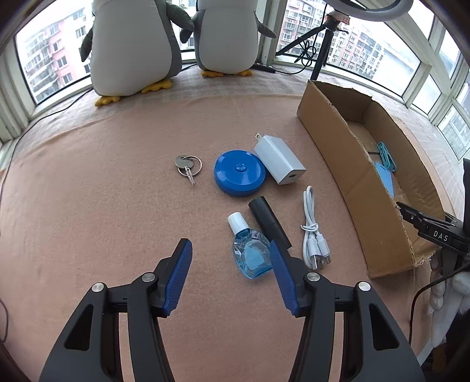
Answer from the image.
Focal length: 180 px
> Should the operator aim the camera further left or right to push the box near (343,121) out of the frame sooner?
left
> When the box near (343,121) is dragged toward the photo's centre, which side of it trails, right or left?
right
